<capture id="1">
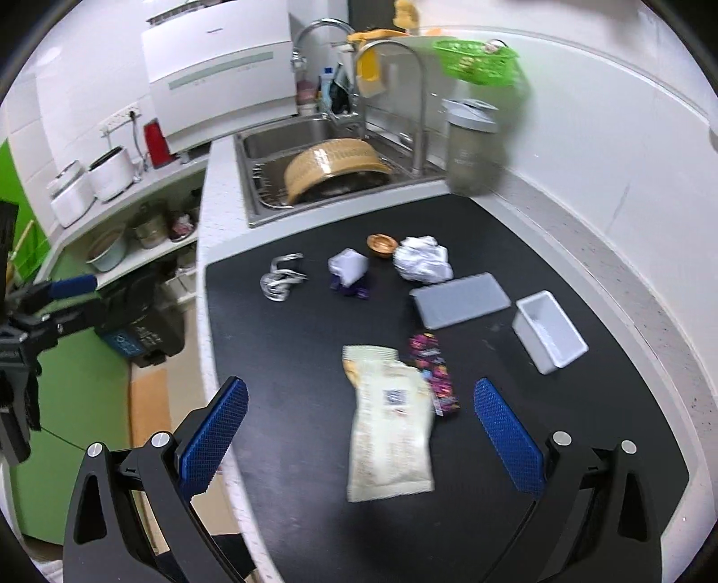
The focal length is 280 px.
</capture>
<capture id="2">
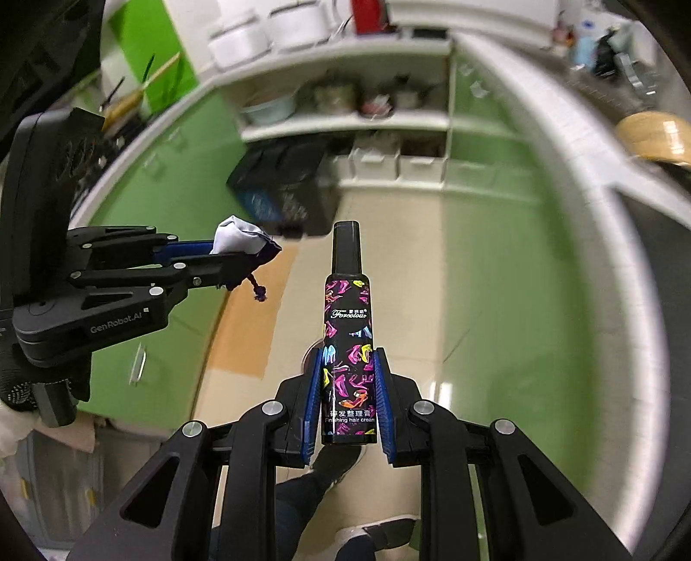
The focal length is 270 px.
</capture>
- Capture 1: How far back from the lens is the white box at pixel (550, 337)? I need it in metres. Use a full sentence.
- The camera sees the white box at pixel (550, 337) at a depth of 0.257 m.
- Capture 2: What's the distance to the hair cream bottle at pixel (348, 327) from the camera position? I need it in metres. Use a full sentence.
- The picture puts the hair cream bottle at pixel (348, 327) at a depth of 0.118 m.
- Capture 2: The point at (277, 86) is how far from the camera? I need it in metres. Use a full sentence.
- The camera sees the point at (277, 86) at a depth of 1.010 m.
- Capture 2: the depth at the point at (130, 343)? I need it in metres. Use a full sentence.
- From where the picture was taken, the point at (130, 343) is about 0.612 m away.
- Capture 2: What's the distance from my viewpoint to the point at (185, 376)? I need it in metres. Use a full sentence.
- From the lens, the point at (185, 376) is about 0.870 m away.
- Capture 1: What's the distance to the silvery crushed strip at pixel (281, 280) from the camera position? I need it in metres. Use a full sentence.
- The camera is separated from the silvery crushed strip at pixel (281, 280) by 0.307 m.
